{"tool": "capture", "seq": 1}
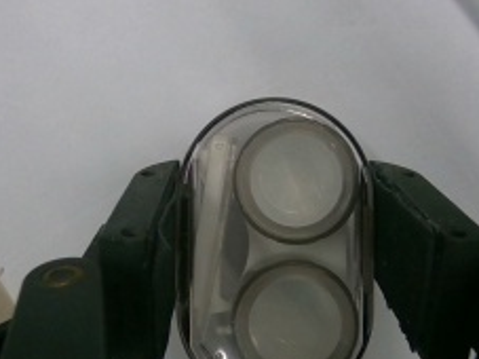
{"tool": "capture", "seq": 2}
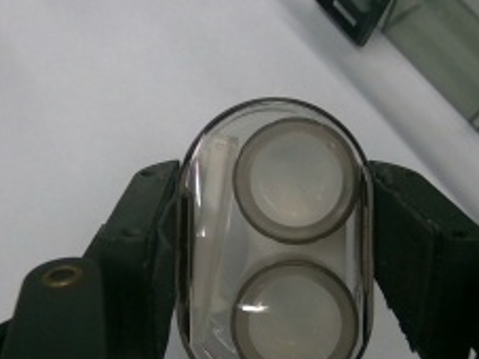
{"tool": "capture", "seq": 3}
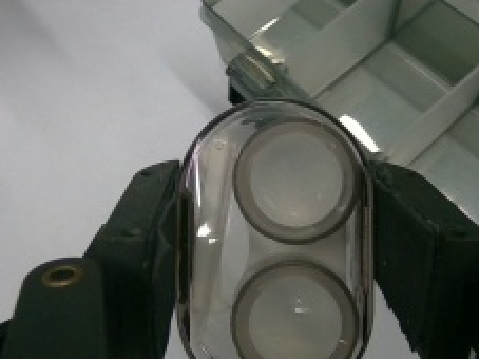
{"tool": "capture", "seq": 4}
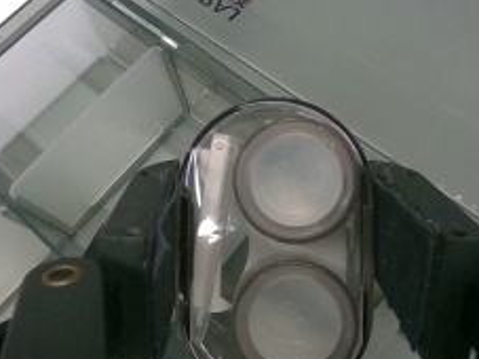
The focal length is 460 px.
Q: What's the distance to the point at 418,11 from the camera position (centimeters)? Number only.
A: 18.1
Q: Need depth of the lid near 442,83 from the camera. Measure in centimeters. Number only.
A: 16.8
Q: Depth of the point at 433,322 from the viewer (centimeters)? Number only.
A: 7.2
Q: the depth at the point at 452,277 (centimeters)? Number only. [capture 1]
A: 6.9
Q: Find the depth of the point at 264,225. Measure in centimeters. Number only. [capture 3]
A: 8.4
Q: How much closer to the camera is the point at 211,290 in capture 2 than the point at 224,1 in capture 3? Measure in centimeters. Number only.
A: 10.4
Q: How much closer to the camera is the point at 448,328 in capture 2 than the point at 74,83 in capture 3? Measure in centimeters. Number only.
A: 15.7
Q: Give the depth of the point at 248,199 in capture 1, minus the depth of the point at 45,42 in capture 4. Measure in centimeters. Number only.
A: -7.1
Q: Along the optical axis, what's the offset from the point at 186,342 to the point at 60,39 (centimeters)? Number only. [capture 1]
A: 4.3
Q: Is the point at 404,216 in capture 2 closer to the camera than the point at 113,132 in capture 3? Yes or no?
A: yes
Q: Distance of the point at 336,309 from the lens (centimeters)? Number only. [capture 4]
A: 8.3
